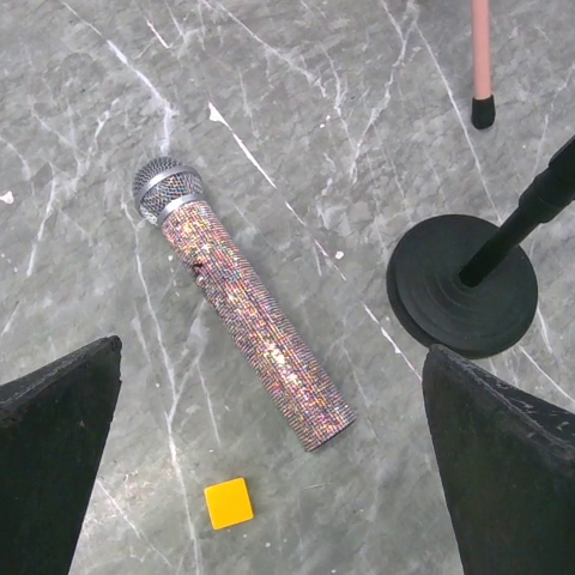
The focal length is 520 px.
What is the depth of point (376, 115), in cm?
45.2
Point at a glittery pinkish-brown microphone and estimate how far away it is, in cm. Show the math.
Position in the image: (171, 203)
Edge pixels: (149, 163), (331, 436)
Size in the image = sqrt((331 - 149)^2 + (436 - 163)^2) = 328 px
Actual size ≈ 22.2 cm
Depth = focal length * actual size / size in the image = 520 * 22.2 / 328 = 35.2 cm
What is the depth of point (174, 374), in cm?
35.8
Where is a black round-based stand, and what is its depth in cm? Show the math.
Position in the image: (467, 318)
Edge pixels: (389, 264), (536, 305)
Size in the image = sqrt((536 - 389)^2 + (305 - 264)^2) = 153 px
Actual size ≈ 11.4 cm
Depth = focal length * actual size / size in the image = 520 * 11.4 / 153 = 38.7 cm
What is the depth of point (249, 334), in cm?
33.7
